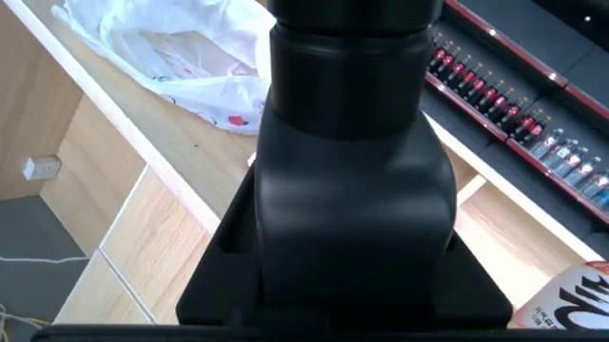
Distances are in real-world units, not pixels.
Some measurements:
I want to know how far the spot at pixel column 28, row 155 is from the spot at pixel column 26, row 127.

120 millimetres

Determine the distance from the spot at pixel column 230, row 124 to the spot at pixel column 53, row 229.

1141 millimetres

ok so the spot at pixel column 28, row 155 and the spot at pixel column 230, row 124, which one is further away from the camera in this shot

The spot at pixel column 28, row 155

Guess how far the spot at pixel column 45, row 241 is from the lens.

1109 millimetres

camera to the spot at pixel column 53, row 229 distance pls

1156 millimetres

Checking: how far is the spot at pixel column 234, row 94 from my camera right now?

409 millimetres

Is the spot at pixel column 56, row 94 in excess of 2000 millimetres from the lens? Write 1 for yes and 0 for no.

0

